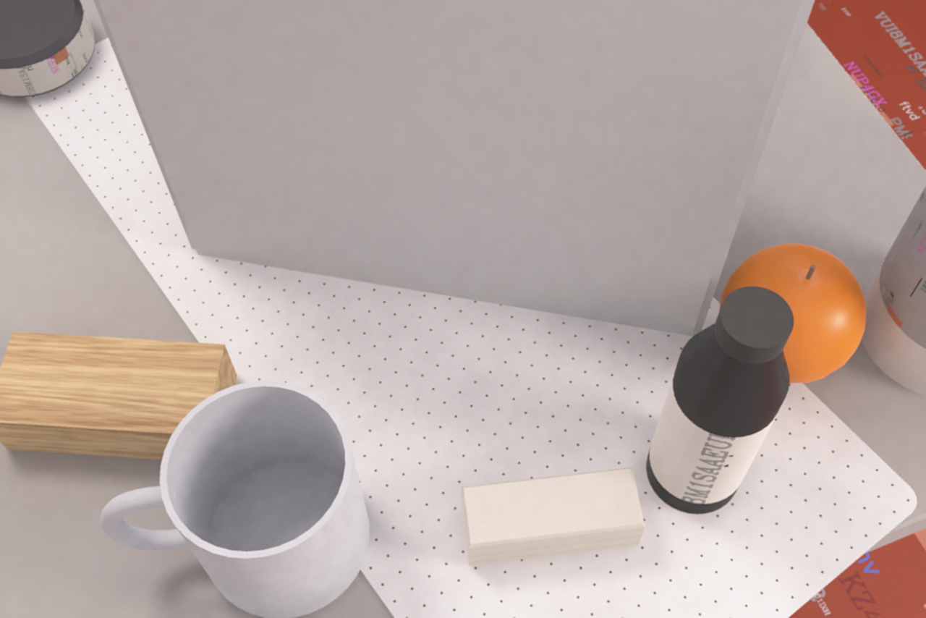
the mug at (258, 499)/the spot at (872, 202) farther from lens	spot at (872, 202)
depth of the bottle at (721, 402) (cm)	46.5
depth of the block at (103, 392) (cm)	56.5
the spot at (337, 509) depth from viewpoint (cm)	47.1
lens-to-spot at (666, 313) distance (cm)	60.5
